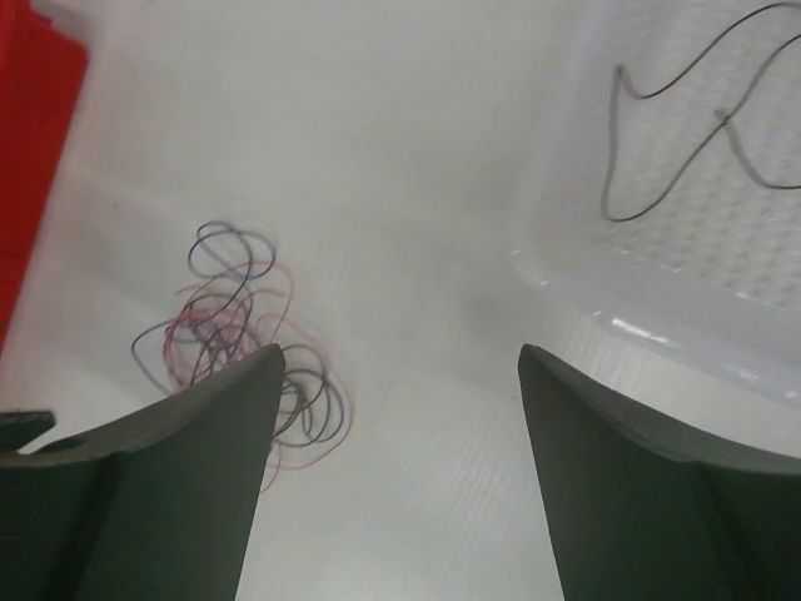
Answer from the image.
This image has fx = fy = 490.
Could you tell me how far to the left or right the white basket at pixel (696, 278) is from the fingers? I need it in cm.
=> 18.9 cm to the right
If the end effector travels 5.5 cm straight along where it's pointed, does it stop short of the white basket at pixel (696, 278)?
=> yes
